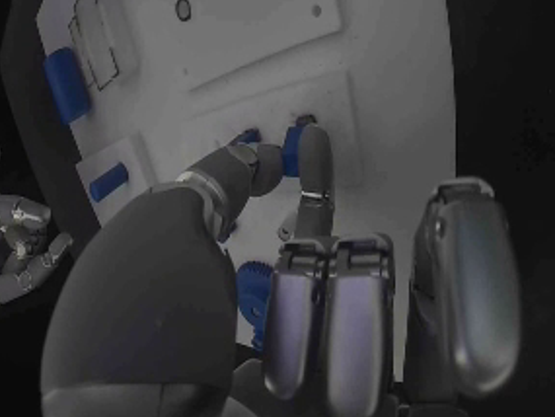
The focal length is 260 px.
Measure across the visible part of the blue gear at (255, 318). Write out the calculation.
True size ≈ 7.8 cm
Edge pixels: (255, 262), (255, 349)
Size in pixels = 349 - 262 = 87 px
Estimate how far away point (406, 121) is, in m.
0.121
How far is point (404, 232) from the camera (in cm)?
14.7
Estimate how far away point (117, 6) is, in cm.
16.7
